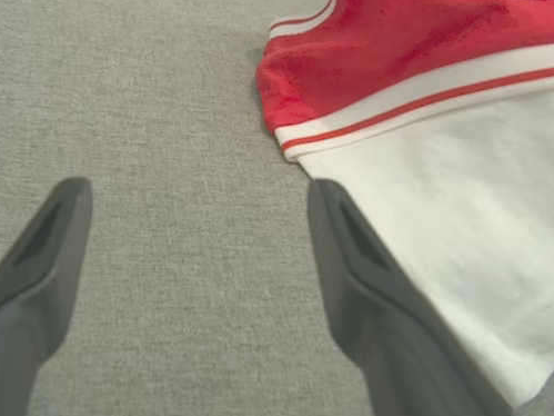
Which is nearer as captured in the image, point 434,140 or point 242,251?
point 242,251

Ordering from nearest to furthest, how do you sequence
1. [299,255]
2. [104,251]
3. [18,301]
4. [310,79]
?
[18,301] < [104,251] < [299,255] < [310,79]

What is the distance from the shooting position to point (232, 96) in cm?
25.6

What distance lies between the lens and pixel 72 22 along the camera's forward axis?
9.78 inches

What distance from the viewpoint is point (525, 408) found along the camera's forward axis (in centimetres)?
21.4

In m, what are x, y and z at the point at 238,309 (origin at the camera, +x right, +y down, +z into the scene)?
(-0.013, 0.034, 0.184)

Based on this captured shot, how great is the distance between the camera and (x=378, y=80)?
238 mm

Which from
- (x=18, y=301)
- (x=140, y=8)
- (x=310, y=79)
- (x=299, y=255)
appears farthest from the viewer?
(x=140, y=8)

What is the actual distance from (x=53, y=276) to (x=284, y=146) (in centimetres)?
16.8

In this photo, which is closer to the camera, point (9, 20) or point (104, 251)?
point (104, 251)

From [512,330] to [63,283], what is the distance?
0.18 m

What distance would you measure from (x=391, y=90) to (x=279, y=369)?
0.414ft

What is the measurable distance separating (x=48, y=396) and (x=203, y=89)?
153 mm

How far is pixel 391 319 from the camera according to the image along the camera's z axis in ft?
0.27

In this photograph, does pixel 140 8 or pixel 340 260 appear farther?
pixel 140 8

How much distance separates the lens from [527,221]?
0.23 meters

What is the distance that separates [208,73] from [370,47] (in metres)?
0.08

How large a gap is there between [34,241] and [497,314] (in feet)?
0.60

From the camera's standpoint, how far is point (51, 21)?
243 millimetres

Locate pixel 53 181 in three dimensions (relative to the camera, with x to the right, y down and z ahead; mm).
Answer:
(-79, -9, 184)

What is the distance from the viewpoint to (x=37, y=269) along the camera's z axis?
0.255 feet

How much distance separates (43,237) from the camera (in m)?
0.08

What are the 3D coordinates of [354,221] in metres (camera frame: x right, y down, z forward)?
(0.013, 0.002, 0.096)
